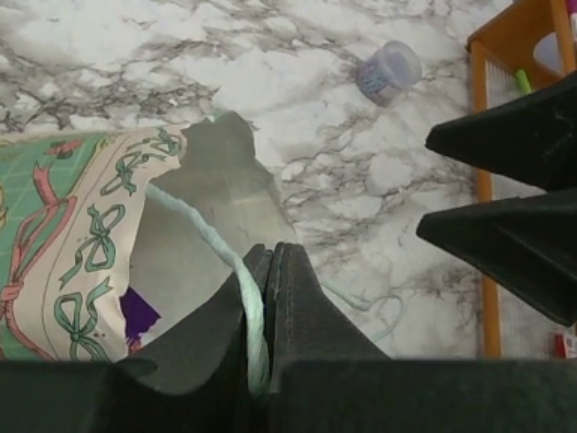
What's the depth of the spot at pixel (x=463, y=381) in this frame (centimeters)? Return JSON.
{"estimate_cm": 3.3}
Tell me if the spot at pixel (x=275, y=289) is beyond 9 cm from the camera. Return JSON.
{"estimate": true}
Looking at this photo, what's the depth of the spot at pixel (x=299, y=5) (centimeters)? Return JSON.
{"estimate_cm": 69.6}
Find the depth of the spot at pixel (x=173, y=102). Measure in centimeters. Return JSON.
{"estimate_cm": 56.1}
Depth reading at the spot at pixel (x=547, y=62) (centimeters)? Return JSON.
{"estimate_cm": 87.7}
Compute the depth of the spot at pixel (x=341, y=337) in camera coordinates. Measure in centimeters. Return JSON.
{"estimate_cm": 8.6}
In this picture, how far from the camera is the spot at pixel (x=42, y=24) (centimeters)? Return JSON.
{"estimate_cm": 51.6}
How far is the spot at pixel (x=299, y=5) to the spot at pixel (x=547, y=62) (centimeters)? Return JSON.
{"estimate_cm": 42.5}
